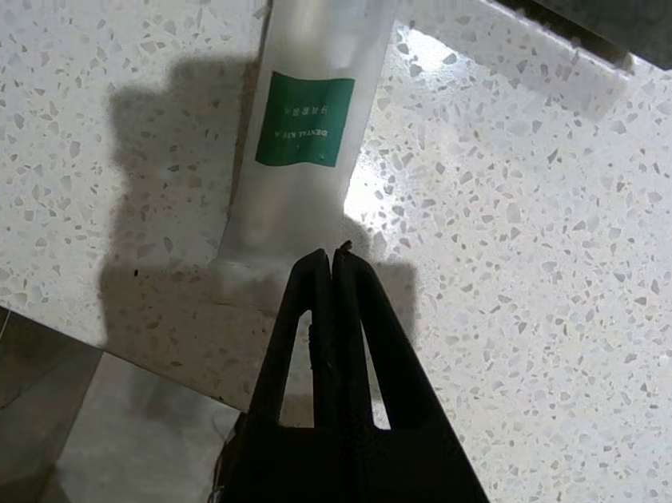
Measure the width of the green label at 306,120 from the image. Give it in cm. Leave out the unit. 2.5
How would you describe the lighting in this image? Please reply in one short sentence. The lighting is uneven, with bright glare on the glossy surface and dark shadows elsewhere.
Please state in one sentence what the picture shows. The picture shows a black gripper pointing towards a translucent packet marked as a dental kit, which lies on a pale speckled surface.
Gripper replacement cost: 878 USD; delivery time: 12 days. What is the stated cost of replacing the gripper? 878 USD
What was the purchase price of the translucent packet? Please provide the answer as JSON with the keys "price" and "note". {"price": null, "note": "The purchase price cannot be determined from the photo."}
